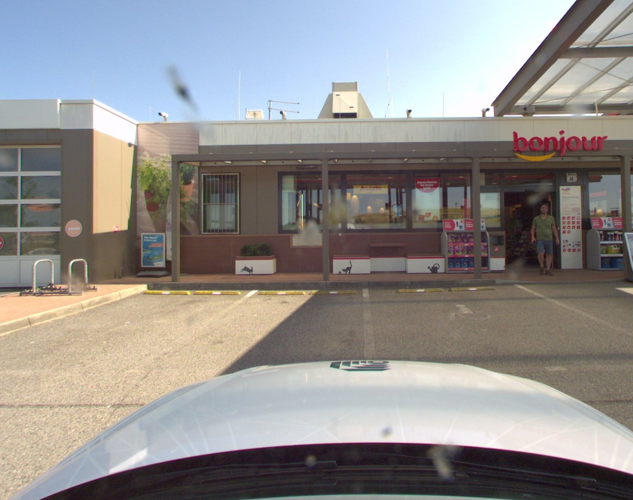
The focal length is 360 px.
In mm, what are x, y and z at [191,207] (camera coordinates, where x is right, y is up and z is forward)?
(-3512, 1220, 10726)

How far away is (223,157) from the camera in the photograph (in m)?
8.95

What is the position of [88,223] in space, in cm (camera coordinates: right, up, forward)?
(-540, 68, 927)

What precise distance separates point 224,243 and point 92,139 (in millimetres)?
4009

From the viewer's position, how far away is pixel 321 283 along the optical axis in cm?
867

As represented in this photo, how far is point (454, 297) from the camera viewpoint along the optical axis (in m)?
7.03

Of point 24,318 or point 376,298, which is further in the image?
point 376,298

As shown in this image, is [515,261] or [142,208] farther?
[515,261]

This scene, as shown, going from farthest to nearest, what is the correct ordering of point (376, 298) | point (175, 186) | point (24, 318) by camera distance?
1. point (175, 186)
2. point (376, 298)
3. point (24, 318)

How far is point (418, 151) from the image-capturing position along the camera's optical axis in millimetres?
8390

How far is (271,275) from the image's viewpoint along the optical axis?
32.3ft

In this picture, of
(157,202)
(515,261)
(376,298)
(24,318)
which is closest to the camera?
(24,318)

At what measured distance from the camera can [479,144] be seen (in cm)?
975

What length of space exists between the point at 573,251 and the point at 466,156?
14.9ft

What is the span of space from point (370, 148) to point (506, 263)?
5.98 meters

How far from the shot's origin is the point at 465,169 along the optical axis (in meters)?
9.85

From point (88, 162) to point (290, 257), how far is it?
17.8 feet

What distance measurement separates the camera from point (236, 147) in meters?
10.6

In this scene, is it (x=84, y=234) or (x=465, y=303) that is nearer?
(x=465, y=303)

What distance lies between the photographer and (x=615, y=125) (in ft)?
30.5

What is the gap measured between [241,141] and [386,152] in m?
4.45

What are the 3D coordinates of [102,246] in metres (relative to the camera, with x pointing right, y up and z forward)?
(-5.25, 0.14, 9.64)

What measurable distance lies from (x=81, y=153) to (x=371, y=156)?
701cm
